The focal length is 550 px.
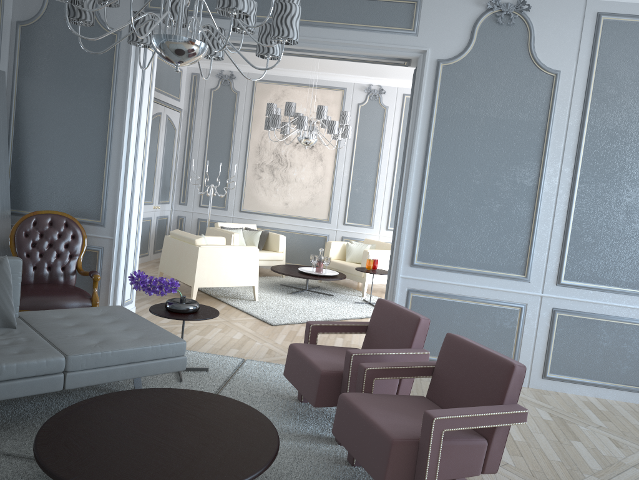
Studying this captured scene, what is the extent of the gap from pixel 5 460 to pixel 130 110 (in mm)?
2620

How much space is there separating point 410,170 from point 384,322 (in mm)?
1268

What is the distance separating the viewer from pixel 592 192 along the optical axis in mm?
3751

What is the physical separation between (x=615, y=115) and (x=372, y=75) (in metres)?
4.00

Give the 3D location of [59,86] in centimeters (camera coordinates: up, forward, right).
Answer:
(107, 412, -194)

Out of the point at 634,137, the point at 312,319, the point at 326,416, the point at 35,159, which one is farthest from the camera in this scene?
the point at 312,319

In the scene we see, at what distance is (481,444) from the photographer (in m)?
2.14

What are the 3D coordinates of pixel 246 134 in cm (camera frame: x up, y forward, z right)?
(133, 767, -102)

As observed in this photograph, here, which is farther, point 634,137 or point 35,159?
point 35,159

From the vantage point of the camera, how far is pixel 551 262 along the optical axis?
3809 millimetres

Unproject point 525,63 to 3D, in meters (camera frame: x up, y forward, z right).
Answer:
(1.13, 3.74, 1.40)

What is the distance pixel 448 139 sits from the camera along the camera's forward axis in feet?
12.6

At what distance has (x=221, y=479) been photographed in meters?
1.82

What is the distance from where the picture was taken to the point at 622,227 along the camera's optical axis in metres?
3.75

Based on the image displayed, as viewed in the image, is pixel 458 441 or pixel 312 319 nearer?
pixel 458 441

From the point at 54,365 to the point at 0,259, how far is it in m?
0.74

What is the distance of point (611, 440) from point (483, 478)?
1085 millimetres

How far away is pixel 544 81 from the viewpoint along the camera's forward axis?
12.3 feet

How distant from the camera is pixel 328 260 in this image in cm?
624

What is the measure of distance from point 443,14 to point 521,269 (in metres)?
1.83

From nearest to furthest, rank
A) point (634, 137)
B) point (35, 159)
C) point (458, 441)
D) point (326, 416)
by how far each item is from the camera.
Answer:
point (458, 441) < point (326, 416) < point (634, 137) < point (35, 159)

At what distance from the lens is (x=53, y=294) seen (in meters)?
3.63

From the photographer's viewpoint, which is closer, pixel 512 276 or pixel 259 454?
pixel 259 454
